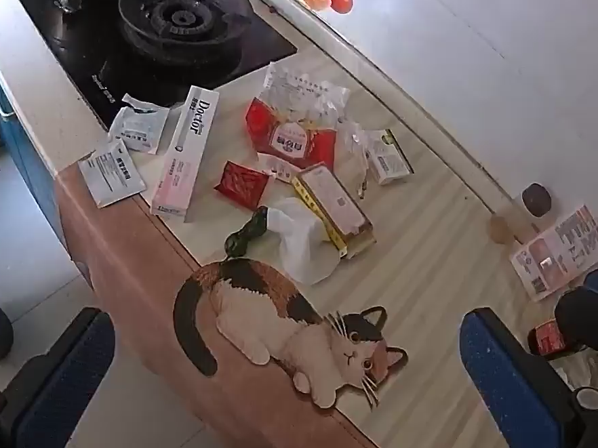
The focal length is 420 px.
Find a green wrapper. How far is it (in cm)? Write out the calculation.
Pixel: (248, 234)
Endpoints: (226, 256), (267, 215)
Size in the image = √((267 - 226)² + (256 - 215)²) = 58 px
True size ≈ 7.6 cm
Depth = focal length × true size / size in the image = 420 × 7.6 / 58 = 55.0 cm
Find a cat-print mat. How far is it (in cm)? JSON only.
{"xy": [283, 324], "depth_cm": 48.3}
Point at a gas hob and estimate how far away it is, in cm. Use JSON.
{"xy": [175, 22], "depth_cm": 67.8}
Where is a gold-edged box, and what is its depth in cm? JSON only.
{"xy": [334, 211], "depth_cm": 56.5}
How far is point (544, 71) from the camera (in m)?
0.53
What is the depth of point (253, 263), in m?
0.51
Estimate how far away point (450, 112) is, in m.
0.69
